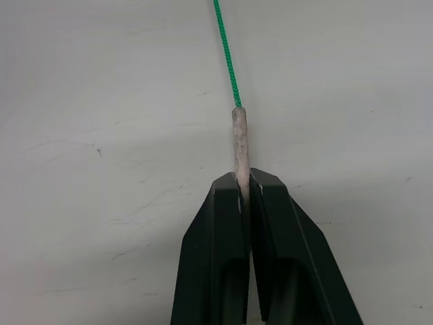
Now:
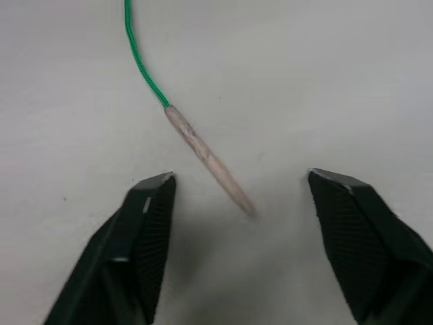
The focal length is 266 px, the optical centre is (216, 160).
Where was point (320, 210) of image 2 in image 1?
on the gripper
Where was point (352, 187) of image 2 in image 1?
on the gripper
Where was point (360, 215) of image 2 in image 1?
on the gripper
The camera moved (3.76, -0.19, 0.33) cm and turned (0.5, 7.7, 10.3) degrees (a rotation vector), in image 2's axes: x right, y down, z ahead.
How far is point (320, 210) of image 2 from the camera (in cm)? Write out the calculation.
Same point in image 1: it moves with the camera, so can't triangulate
Depth by eye ≈ 9.2 cm
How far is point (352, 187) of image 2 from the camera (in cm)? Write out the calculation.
Same point in image 1: it moves with the camera, so can't triangulate
Depth by eye ≈ 7.5 cm
